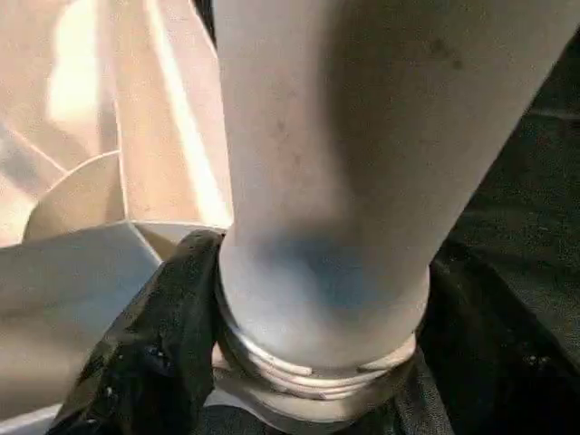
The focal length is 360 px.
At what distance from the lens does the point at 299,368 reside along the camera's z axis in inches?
3.35

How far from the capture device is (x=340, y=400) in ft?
0.284

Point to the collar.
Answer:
(313, 372)

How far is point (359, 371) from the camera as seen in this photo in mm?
85
